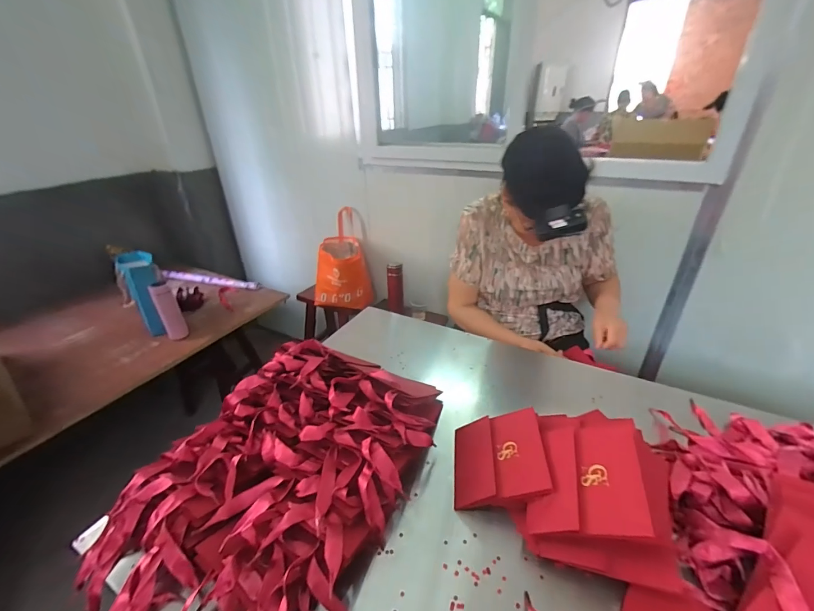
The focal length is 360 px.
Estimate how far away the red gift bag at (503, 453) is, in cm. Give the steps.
Endpoints: (503, 414), (503, 506)
Actual size ~ 13.8 cm
Apparent size = 506 - 414 = 92 px
Depth = focal length * actual size / apparent size = 360 * 13.8 / 92 = 54.0 cm
